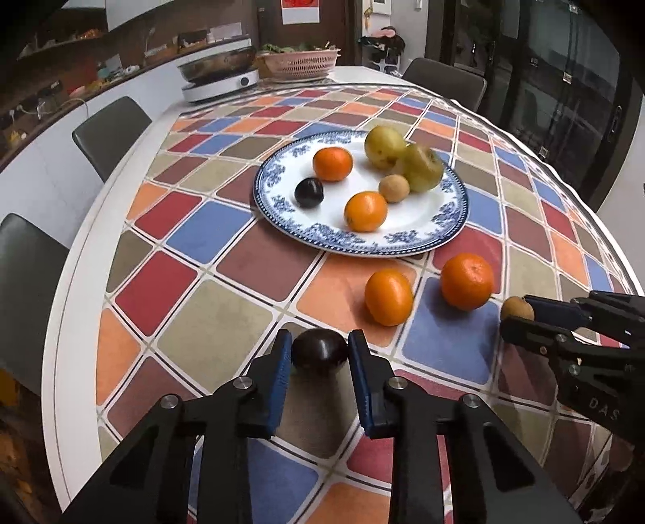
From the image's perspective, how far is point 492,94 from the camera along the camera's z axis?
37.76 inches

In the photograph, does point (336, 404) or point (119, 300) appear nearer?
point (336, 404)

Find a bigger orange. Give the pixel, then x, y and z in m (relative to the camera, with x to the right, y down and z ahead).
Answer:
[467, 281], at (0.092, 0.004, 0.134)

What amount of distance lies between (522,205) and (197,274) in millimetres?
369

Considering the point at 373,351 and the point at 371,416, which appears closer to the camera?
the point at 371,416

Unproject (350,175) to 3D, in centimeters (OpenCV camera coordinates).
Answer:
(3.2, -10.2, 24.3)

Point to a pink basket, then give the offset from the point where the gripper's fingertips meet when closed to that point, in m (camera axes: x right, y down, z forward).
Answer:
(300,65), offset (-0.053, -0.617, 0.377)

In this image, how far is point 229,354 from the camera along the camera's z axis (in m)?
0.144

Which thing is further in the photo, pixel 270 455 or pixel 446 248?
pixel 446 248

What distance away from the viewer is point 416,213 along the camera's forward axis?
8.18 inches

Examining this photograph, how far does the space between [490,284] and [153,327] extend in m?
0.241

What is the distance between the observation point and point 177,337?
0.492 ft

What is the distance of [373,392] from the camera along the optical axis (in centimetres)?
7.5

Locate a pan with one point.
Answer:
(218, 64)

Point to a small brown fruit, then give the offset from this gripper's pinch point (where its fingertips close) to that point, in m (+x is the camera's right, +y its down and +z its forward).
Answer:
(515,308), offset (0.129, -0.012, -0.006)

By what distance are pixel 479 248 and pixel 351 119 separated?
0.999ft

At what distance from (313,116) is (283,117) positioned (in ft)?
0.180

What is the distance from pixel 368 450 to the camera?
109mm

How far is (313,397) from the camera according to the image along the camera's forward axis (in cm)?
12.9

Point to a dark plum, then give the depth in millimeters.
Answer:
(320,350), 113 millimeters

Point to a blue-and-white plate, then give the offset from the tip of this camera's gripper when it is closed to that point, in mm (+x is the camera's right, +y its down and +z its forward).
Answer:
(439, 233), offset (96, -67, 50)

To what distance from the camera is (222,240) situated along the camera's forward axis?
0.661ft

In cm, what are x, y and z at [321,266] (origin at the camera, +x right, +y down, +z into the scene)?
(0.2, -0.5, 18.2)
